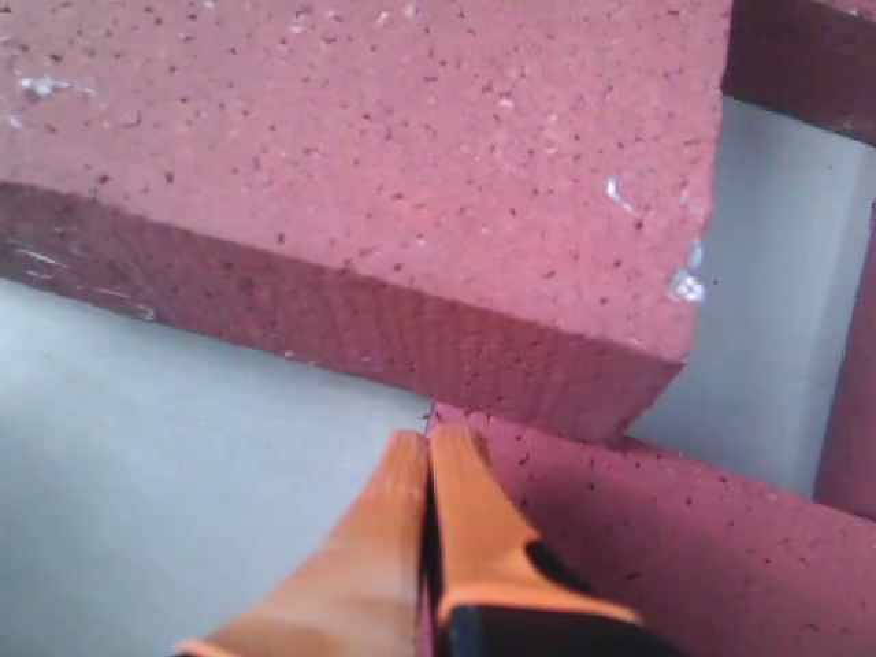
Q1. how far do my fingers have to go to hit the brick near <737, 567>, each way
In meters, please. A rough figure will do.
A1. The move is 0.07 m to the right, 0.03 m down and 0.02 m forward.

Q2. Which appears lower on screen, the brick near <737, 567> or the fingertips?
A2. The brick near <737, 567> is lower in the picture.

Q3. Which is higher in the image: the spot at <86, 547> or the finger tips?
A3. In the image, the finger tips appear higher than the spot at <86, 547>.

